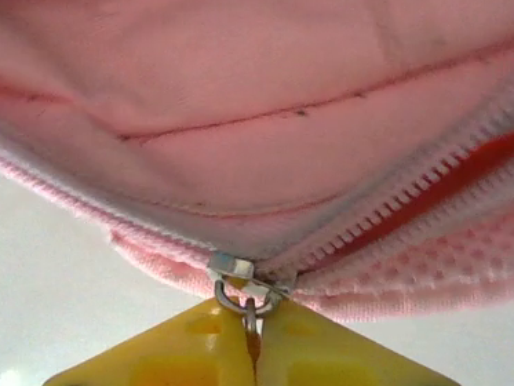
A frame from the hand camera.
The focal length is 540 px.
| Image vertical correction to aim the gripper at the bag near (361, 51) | up |
